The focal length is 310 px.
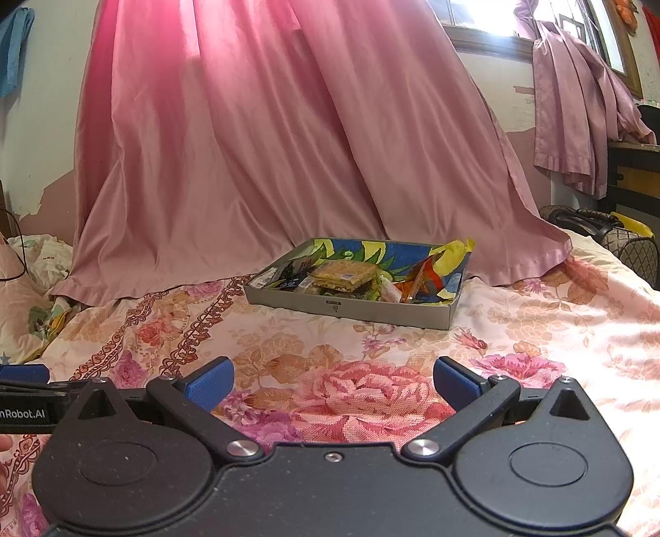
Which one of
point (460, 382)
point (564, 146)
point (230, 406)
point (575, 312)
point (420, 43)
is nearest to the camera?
point (460, 382)

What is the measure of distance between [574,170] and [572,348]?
55.5cm

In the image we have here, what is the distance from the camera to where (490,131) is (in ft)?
1.712

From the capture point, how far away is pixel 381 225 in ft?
2.271

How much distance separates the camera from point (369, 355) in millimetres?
357

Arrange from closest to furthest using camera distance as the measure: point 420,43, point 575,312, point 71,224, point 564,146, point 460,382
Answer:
1. point 460,382
2. point 575,312
3. point 420,43
4. point 564,146
5. point 71,224

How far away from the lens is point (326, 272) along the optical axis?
18.86 inches

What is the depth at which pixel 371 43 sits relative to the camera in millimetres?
508

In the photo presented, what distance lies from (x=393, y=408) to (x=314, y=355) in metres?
0.130

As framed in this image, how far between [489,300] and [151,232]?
747mm

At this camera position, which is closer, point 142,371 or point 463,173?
point 142,371

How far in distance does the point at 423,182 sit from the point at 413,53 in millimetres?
304

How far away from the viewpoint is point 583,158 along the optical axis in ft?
1.755

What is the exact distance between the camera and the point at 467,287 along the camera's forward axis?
1.521 feet

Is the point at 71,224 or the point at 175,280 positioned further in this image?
the point at 71,224

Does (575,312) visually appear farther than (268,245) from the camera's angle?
No

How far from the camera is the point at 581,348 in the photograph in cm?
28.5

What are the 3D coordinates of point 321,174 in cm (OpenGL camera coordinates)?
(-2.9, 24.9, -66.9)

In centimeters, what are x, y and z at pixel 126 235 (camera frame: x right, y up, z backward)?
(-49.8, 11.8, -61.3)

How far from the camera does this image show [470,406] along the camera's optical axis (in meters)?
0.071

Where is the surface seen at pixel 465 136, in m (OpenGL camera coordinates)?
(0.276, 0.313, -0.557)

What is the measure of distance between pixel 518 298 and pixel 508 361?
13.6 cm

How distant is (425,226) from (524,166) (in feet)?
1.248
